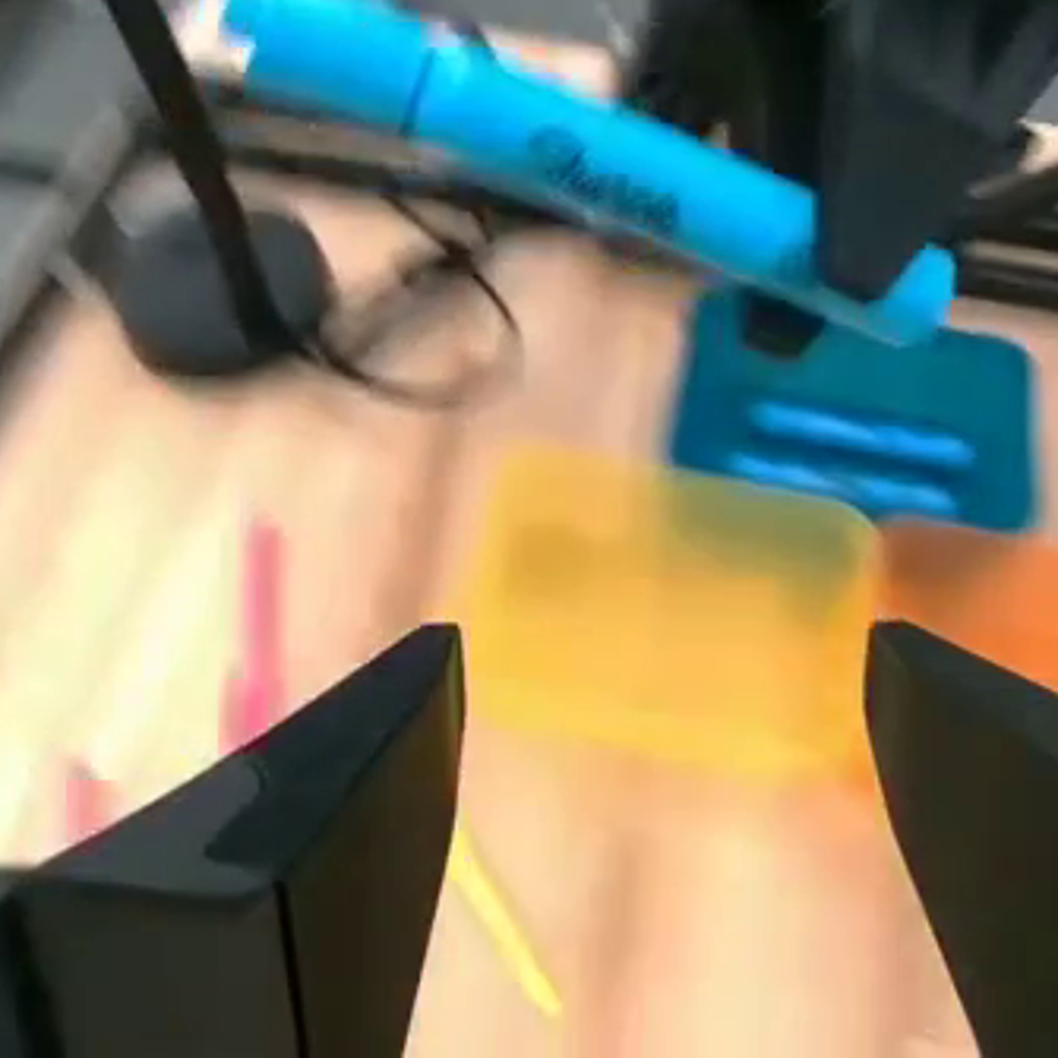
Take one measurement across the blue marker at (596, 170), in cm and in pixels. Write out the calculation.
Actual size ≈ 12.1 cm
Edges: (227, 0), (935, 327)
Apparent size = √((935 − 227)² + (327 − 0)²) = 780 px
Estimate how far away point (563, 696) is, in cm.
50.1
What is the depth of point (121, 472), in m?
0.56
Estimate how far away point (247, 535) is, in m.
0.54
